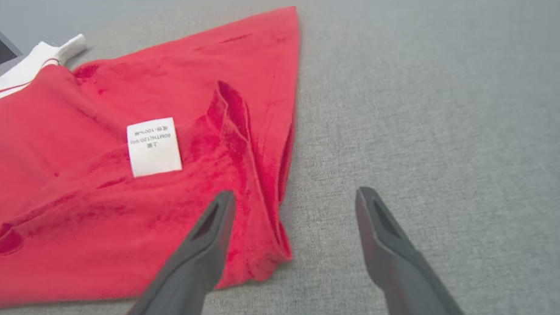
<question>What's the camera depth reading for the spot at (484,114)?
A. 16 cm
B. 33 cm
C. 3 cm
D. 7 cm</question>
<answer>A</answer>
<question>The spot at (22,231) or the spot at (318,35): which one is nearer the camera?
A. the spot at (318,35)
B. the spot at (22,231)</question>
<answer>B</answer>
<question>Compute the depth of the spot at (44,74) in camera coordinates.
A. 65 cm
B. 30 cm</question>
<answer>B</answer>
